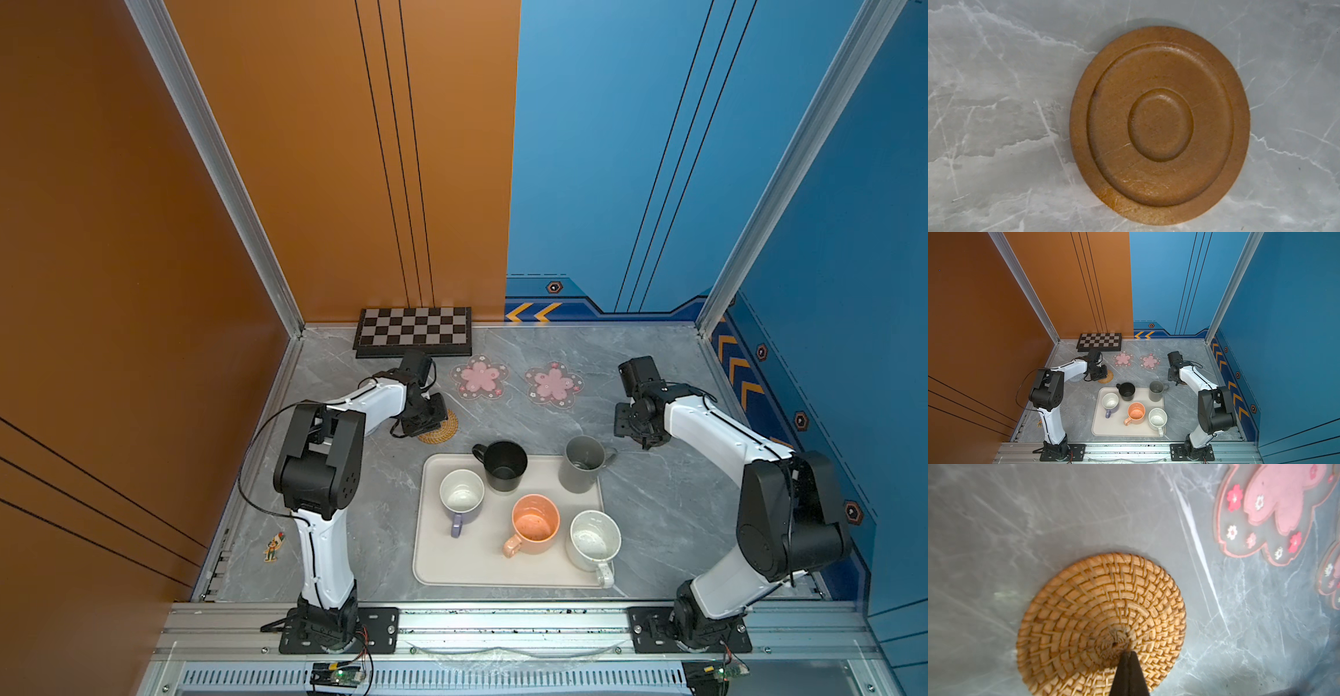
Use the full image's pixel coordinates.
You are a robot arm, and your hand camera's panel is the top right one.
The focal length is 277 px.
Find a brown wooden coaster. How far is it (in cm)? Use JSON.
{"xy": [1159, 125], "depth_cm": 16.6}
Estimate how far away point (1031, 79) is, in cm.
16.3
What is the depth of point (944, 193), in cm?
15.5
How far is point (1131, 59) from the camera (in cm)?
16.1
